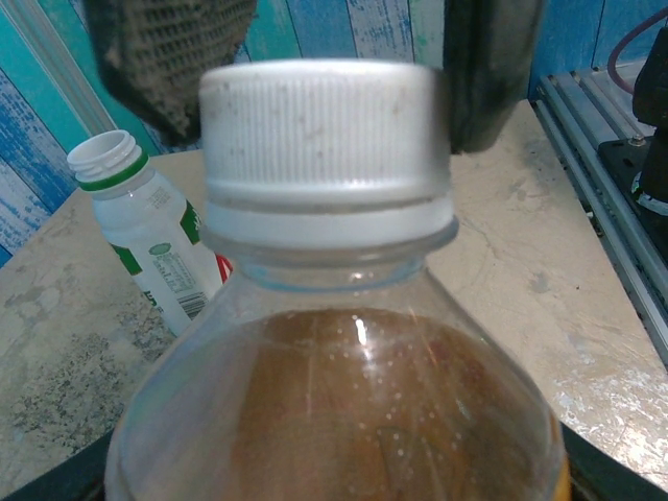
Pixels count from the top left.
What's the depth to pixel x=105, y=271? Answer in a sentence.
Pixel x=105, y=271 sits about 0.480 m away.
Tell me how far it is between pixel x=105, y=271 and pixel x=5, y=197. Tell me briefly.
About 0.238 m, straight-line.
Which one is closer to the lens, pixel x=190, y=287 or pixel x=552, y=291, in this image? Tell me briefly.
Going with pixel x=190, y=287.
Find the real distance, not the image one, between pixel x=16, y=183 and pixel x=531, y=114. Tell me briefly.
Looks like 0.727 m.
